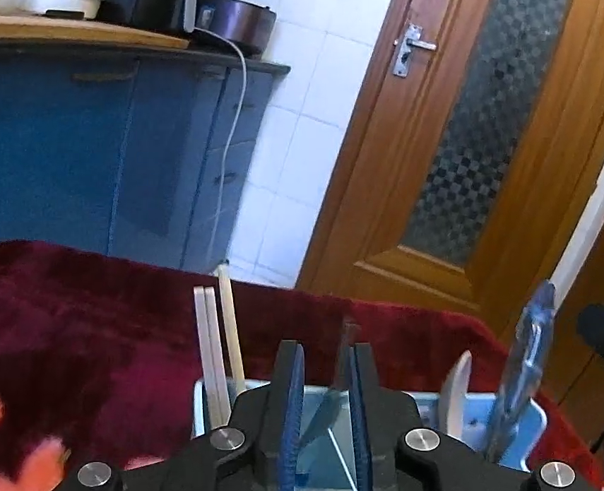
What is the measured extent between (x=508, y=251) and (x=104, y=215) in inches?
49.80

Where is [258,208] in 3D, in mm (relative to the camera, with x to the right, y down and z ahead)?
(-160, -138, 1606)

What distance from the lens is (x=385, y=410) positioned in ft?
0.29

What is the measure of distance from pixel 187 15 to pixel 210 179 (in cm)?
48.5

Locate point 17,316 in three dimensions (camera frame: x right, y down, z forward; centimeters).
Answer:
(-23.4, 5.8, 29.8)

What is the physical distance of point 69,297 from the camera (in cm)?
34.6

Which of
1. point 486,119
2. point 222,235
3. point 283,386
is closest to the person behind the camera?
point 283,386

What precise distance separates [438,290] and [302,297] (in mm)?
1144

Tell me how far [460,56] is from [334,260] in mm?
833

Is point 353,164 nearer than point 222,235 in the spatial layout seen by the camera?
Yes

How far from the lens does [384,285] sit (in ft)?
5.08

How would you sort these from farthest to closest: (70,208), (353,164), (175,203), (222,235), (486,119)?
(222,235) > (353,164) > (486,119) > (175,203) > (70,208)

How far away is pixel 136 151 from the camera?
83.1cm

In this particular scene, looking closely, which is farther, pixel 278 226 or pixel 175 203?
pixel 278 226

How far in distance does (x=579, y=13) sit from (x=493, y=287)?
1020mm

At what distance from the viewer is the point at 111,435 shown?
244 mm

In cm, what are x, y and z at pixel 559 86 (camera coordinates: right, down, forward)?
(83.1, -52.1, 117.5)

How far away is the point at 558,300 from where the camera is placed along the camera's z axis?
1322 millimetres

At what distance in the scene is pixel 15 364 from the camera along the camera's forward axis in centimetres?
25.8

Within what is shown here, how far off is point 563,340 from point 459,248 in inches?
19.17

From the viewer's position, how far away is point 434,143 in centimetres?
134.9

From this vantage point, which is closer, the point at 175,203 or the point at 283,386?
the point at 283,386

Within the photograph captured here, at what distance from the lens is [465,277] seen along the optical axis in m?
1.47
